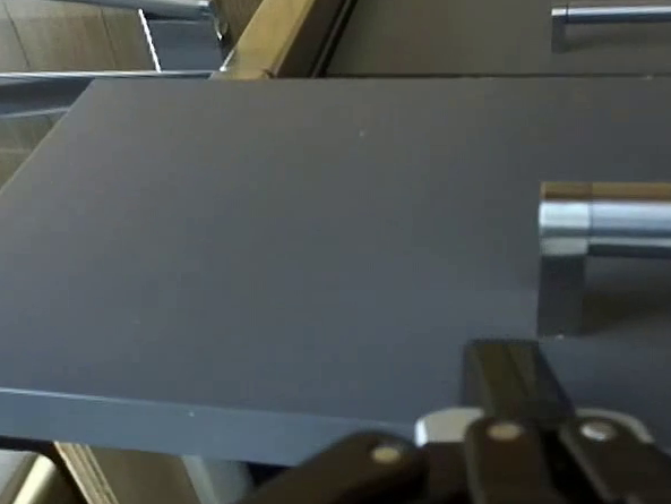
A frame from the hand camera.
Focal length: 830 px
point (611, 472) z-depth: 11.3 cm
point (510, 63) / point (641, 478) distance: 56.7 cm
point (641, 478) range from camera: 11.1 cm
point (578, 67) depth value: 62.7 cm
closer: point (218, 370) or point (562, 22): point (218, 370)
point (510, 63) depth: 64.3 cm
